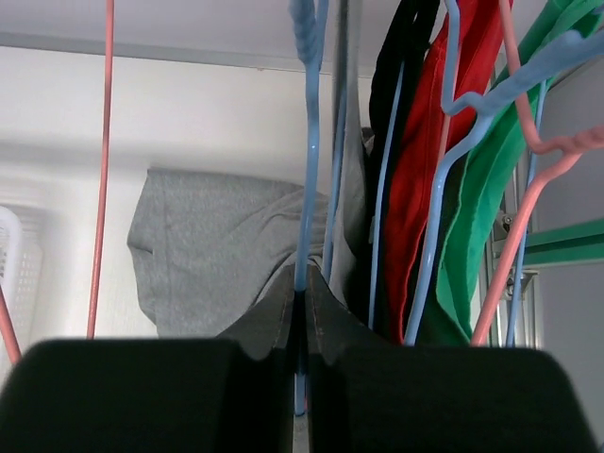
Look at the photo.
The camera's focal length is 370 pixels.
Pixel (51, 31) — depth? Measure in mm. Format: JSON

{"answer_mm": 564}

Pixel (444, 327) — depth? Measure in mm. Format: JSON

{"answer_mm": 264}

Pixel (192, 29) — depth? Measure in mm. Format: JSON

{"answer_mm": 539}

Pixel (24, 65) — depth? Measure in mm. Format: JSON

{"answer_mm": 557}

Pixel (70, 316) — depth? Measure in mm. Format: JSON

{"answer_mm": 499}

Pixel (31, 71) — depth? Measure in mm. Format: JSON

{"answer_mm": 556}

